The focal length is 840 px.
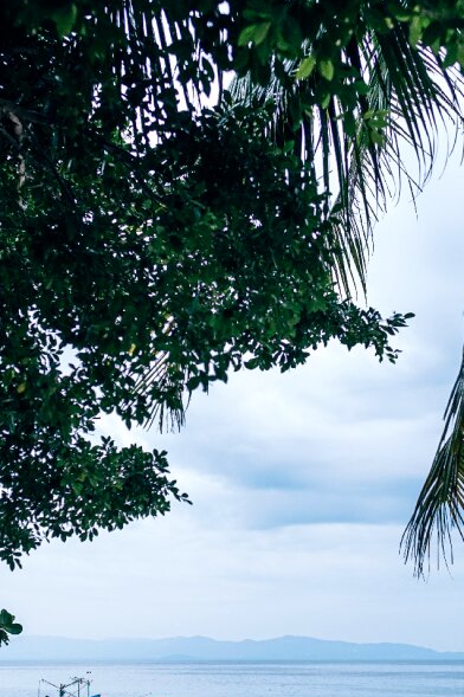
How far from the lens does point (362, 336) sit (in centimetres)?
557

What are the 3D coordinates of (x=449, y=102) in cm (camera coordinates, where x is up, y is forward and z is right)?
(136, 472, 121)

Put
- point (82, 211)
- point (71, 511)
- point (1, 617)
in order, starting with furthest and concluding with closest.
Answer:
point (71, 511) → point (82, 211) → point (1, 617)

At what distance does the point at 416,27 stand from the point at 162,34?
2334 mm

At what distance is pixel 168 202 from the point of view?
449cm

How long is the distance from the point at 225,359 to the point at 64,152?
156 centimetres

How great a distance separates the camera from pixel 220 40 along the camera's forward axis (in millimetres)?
3865

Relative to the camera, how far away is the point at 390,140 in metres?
5.62

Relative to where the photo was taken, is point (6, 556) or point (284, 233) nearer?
point (284, 233)

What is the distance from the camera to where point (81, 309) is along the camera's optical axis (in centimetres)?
492

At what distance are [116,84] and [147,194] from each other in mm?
609

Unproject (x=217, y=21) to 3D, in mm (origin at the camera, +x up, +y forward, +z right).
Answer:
(1293, 3432, -56)

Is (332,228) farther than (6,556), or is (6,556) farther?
(6,556)

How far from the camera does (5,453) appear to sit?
576 centimetres

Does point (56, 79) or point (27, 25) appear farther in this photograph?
point (56, 79)

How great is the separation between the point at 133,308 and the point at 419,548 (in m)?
2.30

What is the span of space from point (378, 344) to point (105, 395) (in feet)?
6.07

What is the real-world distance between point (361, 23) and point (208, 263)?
1.62 meters

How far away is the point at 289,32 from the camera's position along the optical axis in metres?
2.77

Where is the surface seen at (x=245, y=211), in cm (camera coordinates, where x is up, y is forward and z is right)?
(75, 465, 8)

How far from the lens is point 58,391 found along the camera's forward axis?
506 centimetres

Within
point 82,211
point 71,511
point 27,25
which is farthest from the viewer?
point 71,511

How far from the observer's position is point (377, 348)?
5.68m
